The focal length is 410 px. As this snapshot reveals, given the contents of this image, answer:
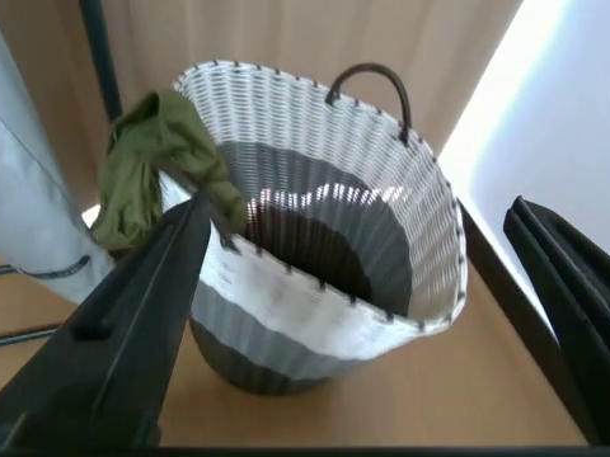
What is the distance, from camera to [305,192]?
0.816 metres

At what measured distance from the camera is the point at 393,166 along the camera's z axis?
66.6 centimetres

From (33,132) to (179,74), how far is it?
0.301 meters

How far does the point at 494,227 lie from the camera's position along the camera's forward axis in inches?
39.34

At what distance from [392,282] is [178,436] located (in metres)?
0.453

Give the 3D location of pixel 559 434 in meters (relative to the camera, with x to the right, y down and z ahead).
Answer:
(0.553, 0.448, 0.853)

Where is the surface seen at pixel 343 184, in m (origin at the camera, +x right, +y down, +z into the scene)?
(0.073, -0.081, 0.764)

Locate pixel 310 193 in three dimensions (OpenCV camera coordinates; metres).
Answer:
(0.012, -0.069, 0.813)

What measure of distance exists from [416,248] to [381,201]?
0.366ft

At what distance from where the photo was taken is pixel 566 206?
0.814 meters

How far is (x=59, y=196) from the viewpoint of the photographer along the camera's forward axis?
538 millimetres

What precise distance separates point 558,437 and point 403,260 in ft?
1.872

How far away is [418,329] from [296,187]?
457 mm

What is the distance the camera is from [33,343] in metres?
0.744

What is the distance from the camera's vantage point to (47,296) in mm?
798

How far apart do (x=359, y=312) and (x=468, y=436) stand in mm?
606

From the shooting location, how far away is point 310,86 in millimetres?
684

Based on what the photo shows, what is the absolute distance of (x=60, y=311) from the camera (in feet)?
2.574
